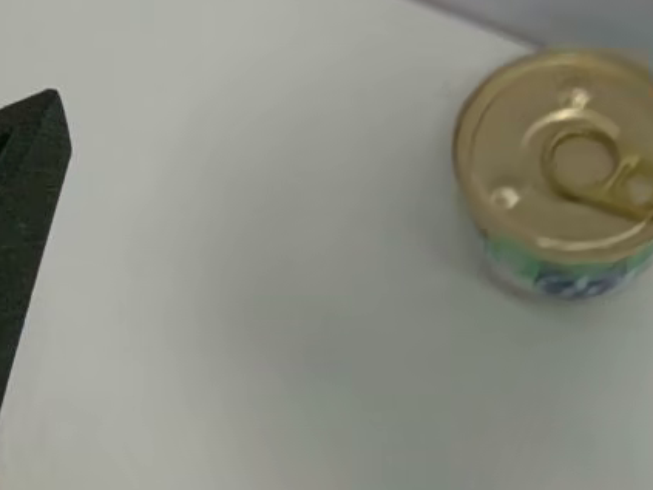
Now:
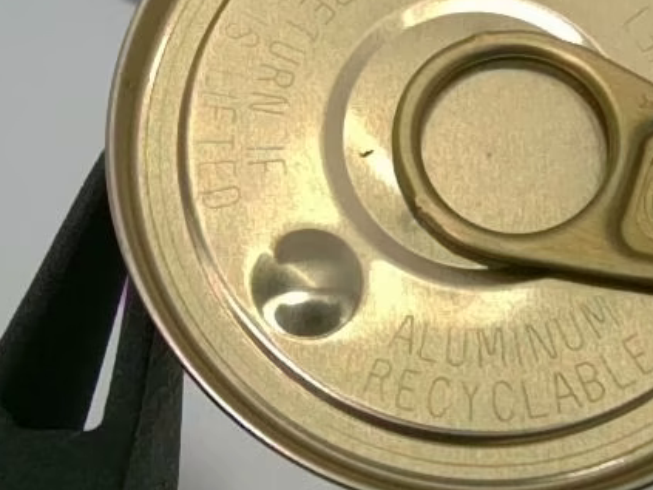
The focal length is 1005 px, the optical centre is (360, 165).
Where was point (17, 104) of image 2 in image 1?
out of view
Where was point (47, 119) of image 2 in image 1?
out of view
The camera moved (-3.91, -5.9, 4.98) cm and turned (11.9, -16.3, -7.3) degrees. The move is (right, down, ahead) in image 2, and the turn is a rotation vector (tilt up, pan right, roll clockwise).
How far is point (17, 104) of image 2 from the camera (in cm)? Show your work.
Match in image 1: out of view, so can't triangulate
Depth by eye ≈ 48.9 cm
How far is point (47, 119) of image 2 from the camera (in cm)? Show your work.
Match in image 1: out of view, so can't triangulate
Depth by eye ≈ 47.4 cm
